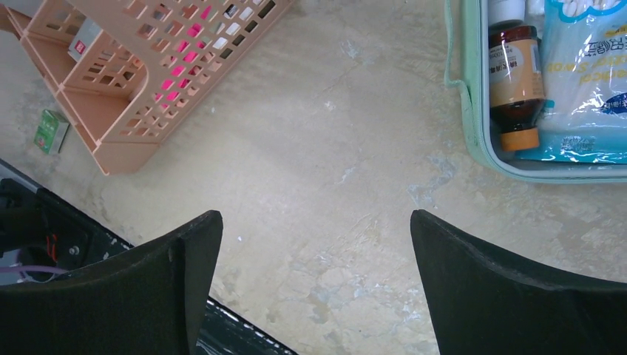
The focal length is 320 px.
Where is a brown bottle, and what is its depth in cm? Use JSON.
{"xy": [517, 86], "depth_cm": 25.7}
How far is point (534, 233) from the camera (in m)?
0.31
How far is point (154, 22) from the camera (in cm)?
26.1
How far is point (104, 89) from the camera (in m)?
0.40
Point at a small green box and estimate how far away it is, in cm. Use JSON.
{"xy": [53, 127], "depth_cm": 45.9}
